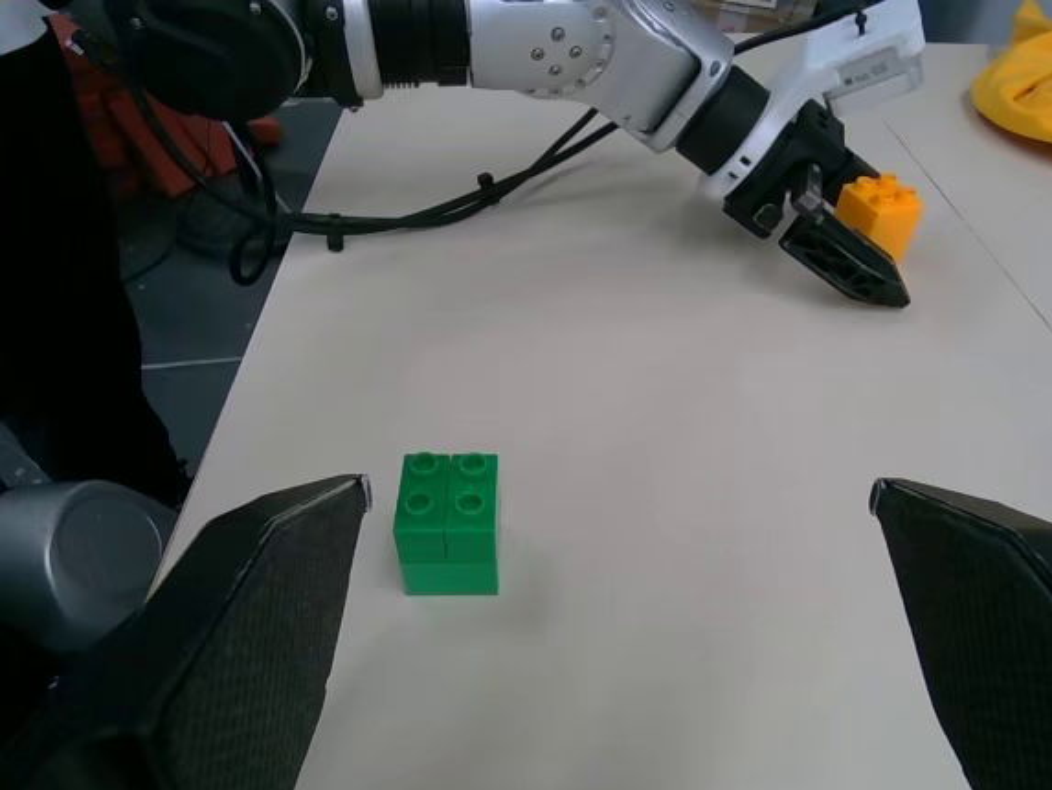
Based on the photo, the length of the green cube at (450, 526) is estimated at 5 centimetres.
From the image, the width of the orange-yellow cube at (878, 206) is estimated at 4 centimetres.
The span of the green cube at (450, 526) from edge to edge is 3 centimetres.
